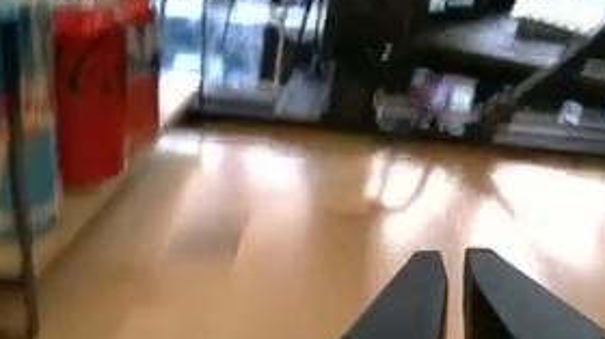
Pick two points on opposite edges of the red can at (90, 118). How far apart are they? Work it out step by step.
Physical size ≈ 11.3 cm
Edge pixels: (90, 7), (90, 184)
Apparent size = 184 - 7 = 177 px
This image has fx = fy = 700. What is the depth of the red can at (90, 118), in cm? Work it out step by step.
Depth = focal length × physical size / apparent size = 700 × 11.3 / 177 = 44.7 cm
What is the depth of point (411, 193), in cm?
63.1
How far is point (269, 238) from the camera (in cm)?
51.8
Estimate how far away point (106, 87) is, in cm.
44.2
